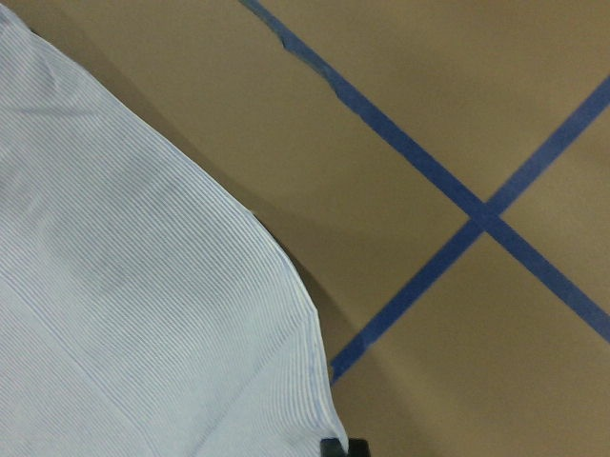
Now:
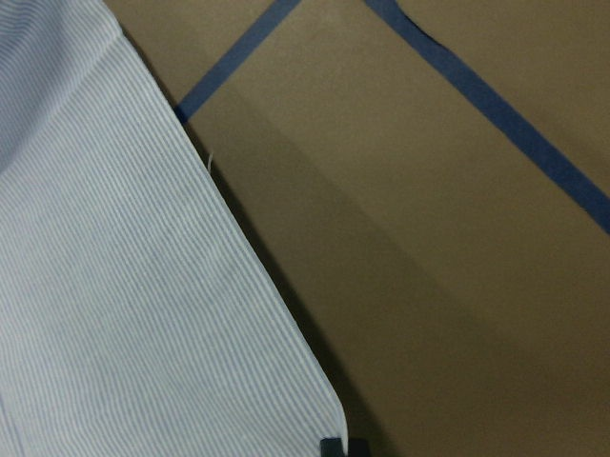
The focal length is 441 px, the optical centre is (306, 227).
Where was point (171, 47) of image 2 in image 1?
out of view
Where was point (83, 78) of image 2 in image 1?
out of view
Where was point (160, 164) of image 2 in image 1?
out of view
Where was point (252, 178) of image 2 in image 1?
out of view
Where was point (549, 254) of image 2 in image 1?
out of view
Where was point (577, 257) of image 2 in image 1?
out of view
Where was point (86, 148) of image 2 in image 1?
out of view
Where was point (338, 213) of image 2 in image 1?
out of view
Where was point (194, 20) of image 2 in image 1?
out of view
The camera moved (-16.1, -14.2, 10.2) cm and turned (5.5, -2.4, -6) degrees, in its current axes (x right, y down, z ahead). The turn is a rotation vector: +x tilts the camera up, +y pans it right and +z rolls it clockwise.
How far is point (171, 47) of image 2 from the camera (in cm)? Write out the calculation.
Same point in image 1: out of view, so can't triangulate
Estimated depth ~ 22.3 cm
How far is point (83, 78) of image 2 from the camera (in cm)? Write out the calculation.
Same point in image 1: out of view, so can't triangulate
Estimated depth ~ 22.8 cm
